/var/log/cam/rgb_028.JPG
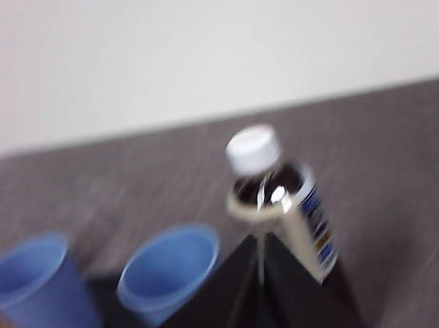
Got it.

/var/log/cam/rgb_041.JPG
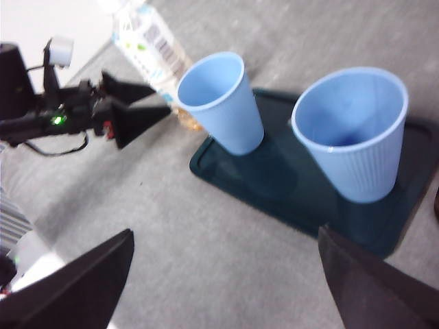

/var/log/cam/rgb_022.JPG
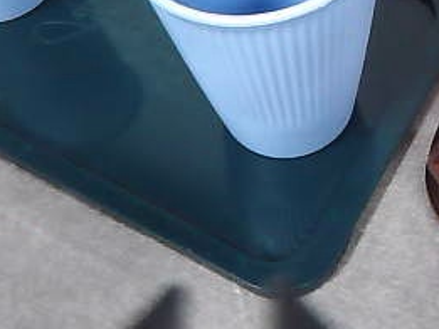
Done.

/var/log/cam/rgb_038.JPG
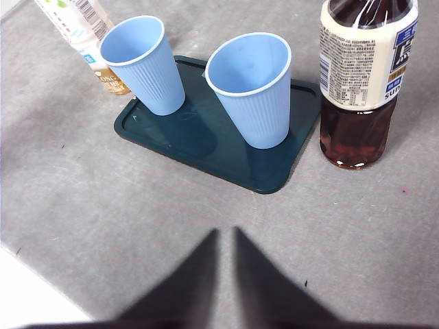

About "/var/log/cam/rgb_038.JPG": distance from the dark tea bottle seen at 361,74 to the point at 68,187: 38 centimeters.
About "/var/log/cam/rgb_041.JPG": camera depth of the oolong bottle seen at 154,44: 37 centimeters.
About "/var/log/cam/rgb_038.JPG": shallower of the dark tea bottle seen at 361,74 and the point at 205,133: The dark tea bottle seen at 361,74.
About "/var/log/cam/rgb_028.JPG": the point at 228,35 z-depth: 75 centimeters.
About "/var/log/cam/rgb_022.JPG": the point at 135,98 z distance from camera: 33 centimeters.
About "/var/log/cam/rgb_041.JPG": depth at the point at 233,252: 34 centimeters.
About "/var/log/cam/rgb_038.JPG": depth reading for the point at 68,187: 42 centimeters.
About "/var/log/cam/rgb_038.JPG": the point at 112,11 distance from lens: 64 centimeters.
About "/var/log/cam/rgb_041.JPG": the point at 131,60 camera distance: 38 centimeters.
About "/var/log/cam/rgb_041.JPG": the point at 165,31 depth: 38 centimeters.
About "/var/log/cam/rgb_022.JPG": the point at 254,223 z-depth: 30 centimeters.
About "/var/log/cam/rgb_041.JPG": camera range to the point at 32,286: 8 centimeters.
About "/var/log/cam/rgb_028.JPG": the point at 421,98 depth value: 65 centimeters.
